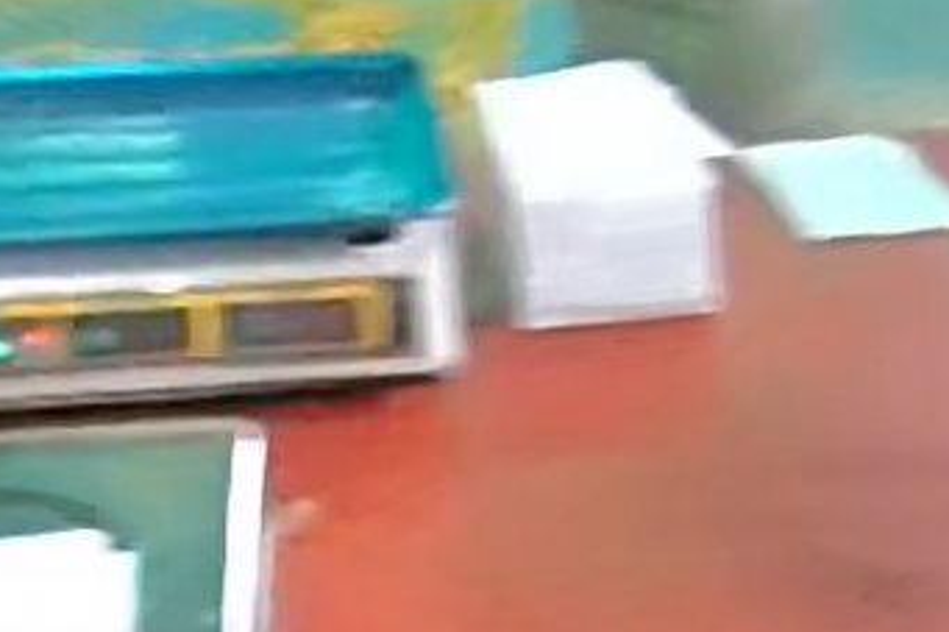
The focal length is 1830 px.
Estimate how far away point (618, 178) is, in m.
1.030
